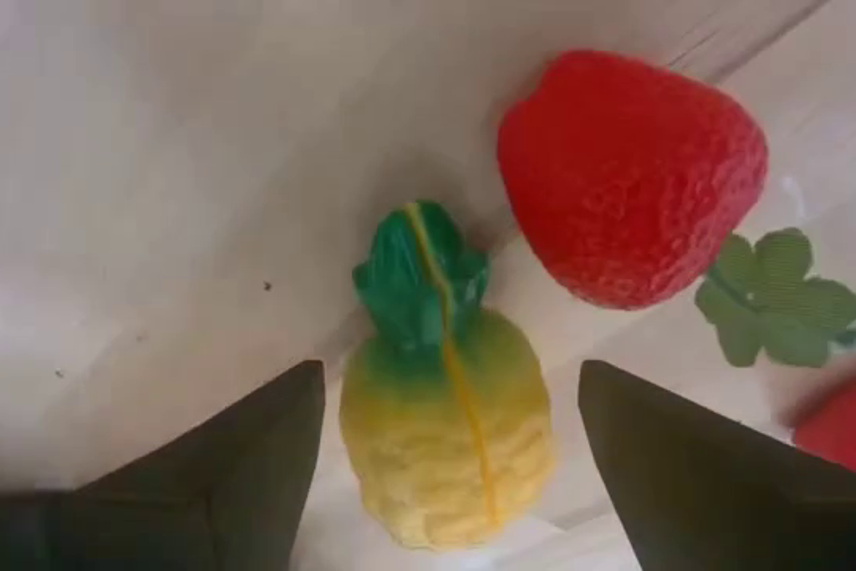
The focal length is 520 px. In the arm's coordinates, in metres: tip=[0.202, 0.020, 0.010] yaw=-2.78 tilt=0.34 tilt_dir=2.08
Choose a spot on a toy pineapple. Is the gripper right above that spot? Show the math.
Toy pineapple: at (444, 398)
Where the gripper would land: (460, 376)
Error right in the image ~ -0.005 m
Error up in the image ~ 0.002 m
Image right, in the arm's axes = (cos(yaw), sin(yaw)) = (cos(-2.78), sin(-2.78)) = (-0.935, -0.354)
Image up, in the arm's axes = (-sin(yaw), cos(yaw)) = (0.354, -0.935)
Move = error right * image right + error up * image up = -0.005 * (-0.935, -0.354) + 0.002 * (0.354, -0.935) = (0.005, 0.000) m
New position = tip + move = (0.202, 0.020) + (0.005, 0.000) = (0.207, 0.020) m
Length of the move = sqrt(0.005**2 + 0.000**2) = 0.005 m
Lined up (within 0.02 m)? 0.005 < 0.02, so yes
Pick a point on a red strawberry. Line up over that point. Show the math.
Red strawberry: at (631, 153)
Where the gripper would land: (460, 376)
Error right in the image ~ 0.022 m
Error up in the image ~ 0.050 m
Image right, in the arm's axes = (cos(yaw), sin(yaw)) = (cos(-2.78), sin(-2.78)) = (-0.935, -0.354)
Image up, in the arm's axes = (-sin(yaw), cos(yaw)) = (0.354, -0.935)
Move = error right * image right + error up * image up = 0.022 * (-0.935, -0.354) + 0.050 * (0.354, -0.935) = (-0.003, -0.055) m
New position = tip + move = (0.202, 0.020) + (-0.003, -0.055) = (0.199, -0.035) m
Length of the move = sqrt((-0.003)**2 + (-0.055)**2) = 0.055 m
Lined up to begin with (within 0.02 m)? 0.055 >= 0.02, so no
